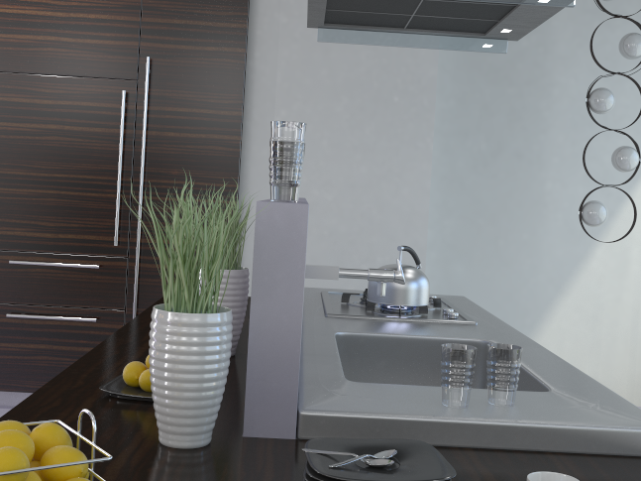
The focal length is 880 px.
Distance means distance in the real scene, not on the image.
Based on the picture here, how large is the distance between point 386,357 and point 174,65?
111 inches

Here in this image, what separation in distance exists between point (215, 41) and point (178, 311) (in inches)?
142

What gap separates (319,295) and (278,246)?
1947mm

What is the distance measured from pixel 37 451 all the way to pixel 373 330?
1.70m

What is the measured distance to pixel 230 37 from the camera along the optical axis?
16.2 ft

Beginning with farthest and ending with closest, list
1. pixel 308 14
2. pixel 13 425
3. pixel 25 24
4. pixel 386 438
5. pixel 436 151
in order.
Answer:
pixel 436 151
pixel 25 24
pixel 308 14
pixel 386 438
pixel 13 425

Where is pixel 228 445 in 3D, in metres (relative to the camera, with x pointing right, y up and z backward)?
(-0.17, -0.37, -1.61)

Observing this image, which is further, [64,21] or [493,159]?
[493,159]

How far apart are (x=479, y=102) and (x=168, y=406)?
4706 mm

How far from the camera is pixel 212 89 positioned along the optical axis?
4.95 metres

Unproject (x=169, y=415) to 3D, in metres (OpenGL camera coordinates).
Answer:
(-0.27, -0.31, -1.56)

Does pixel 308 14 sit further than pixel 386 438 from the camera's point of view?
Yes

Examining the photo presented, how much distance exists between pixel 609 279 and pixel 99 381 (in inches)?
183

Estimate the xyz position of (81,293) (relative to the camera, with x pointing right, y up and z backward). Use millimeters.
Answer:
(-1351, -296, -4992)

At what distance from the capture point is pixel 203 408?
5.14 ft

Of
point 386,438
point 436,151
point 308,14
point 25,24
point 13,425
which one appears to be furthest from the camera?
point 436,151

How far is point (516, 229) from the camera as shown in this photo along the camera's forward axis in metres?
5.95

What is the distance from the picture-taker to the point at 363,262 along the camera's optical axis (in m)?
5.08

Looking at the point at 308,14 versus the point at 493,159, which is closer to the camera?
the point at 308,14

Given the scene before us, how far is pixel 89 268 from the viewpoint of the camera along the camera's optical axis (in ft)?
16.4

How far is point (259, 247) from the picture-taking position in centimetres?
166

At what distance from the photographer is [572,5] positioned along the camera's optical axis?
280 cm

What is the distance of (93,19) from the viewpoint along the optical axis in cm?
491
